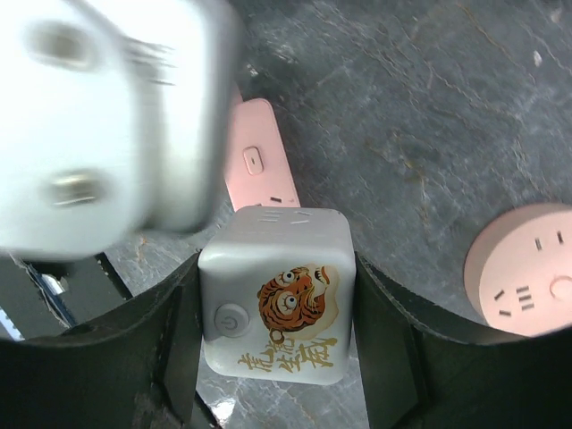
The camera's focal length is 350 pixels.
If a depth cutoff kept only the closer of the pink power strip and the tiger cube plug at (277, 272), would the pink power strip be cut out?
yes
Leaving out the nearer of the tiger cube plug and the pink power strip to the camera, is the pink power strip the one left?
yes
